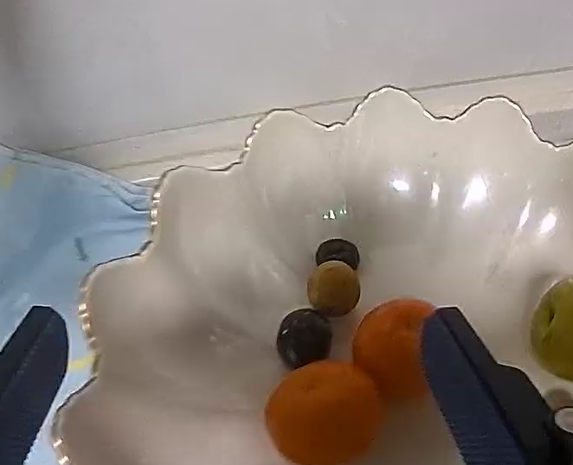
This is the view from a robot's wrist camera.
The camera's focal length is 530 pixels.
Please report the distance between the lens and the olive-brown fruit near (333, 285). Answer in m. 0.250 meters
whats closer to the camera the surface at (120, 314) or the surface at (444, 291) the surface at (120, 314)
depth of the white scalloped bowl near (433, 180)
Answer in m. 0.275 meters
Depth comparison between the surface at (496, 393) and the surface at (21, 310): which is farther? the surface at (21, 310)
